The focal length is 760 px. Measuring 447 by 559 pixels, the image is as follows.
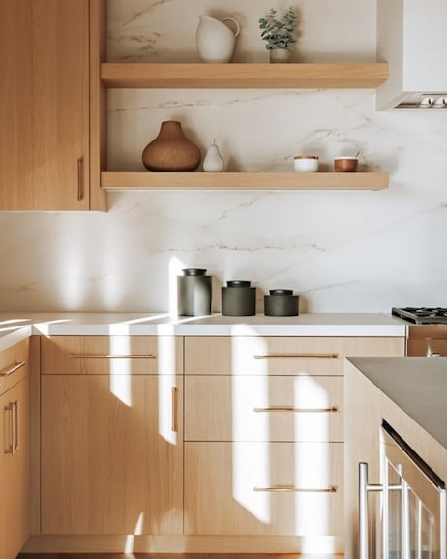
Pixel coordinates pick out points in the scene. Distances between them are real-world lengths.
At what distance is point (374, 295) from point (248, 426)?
0.92m

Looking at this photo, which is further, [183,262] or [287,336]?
[183,262]

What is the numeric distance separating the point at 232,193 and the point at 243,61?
1.92 ft

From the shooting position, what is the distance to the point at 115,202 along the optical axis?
3411mm

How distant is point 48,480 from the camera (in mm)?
2900

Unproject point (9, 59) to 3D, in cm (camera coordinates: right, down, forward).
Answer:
(-86, -89, 305)

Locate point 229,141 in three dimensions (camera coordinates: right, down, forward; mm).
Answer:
(28, -614, 3405)

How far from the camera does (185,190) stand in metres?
3.40

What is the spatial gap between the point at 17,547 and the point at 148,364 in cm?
80

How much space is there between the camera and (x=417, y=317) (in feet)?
9.78

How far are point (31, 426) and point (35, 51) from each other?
1488 millimetres

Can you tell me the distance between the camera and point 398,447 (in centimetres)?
123

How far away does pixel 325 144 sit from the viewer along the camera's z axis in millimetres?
3419

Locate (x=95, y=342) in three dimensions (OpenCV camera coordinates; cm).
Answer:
(-49, 24, 289)

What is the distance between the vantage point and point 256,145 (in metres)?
3.41

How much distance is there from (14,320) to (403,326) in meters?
1.53

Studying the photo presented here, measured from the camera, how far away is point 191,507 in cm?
293

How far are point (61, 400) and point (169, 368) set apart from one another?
1.42 ft

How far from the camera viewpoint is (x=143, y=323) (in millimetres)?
2936
